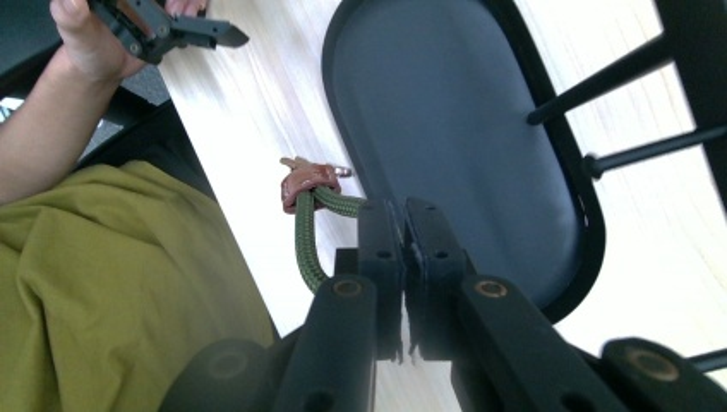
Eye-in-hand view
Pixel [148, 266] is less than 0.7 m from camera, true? Yes
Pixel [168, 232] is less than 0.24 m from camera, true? No
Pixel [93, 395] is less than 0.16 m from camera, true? No
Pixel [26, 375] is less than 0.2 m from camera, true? No
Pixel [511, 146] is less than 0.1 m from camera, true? No
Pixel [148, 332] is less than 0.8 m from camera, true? Yes
